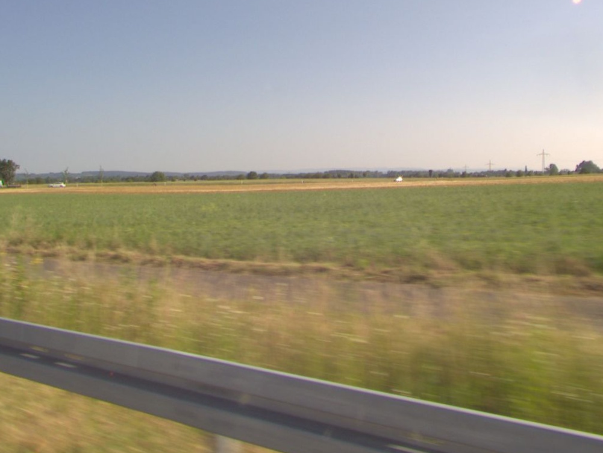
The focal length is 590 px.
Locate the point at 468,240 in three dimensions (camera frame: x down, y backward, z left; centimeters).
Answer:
(29, -1280, -367)

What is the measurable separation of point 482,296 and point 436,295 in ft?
2.11

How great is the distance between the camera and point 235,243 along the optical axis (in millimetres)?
13447

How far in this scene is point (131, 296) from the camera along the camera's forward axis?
6.83 m

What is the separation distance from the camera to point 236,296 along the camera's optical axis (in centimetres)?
896

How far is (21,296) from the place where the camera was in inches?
290

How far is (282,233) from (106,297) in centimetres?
990

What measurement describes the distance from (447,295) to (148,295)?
13.9 ft

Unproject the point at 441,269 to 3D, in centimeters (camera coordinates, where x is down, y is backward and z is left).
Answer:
(70, -997, -238)

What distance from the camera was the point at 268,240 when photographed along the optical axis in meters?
14.3

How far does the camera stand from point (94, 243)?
15530mm

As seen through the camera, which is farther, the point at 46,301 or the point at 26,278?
the point at 26,278

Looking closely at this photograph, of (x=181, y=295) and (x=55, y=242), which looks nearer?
(x=181, y=295)

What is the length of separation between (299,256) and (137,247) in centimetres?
468

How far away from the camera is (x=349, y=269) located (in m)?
10.7

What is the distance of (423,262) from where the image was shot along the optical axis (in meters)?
10.2

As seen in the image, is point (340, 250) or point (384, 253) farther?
point (340, 250)

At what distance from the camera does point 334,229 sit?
16273 mm

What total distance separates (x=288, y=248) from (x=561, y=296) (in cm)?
607

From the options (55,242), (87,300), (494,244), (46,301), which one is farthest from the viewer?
(55,242)

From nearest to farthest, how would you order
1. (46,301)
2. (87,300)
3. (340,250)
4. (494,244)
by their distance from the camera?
(46,301), (87,300), (494,244), (340,250)

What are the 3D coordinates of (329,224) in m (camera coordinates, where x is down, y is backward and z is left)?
(-0.06, -18.29, -0.90)

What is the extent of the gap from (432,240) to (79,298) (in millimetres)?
7648
